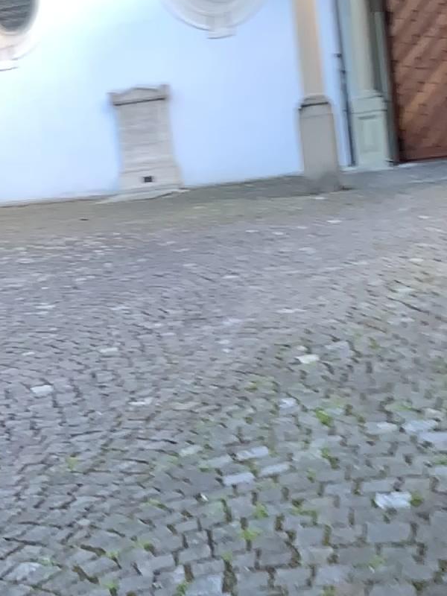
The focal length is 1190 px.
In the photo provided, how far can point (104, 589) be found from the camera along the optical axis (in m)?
3.02

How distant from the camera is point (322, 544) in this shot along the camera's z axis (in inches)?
121

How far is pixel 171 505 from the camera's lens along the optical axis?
3.56 meters

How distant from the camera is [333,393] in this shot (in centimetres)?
450

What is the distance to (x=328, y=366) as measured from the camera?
4951 millimetres

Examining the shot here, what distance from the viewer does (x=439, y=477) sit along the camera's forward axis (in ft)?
11.2
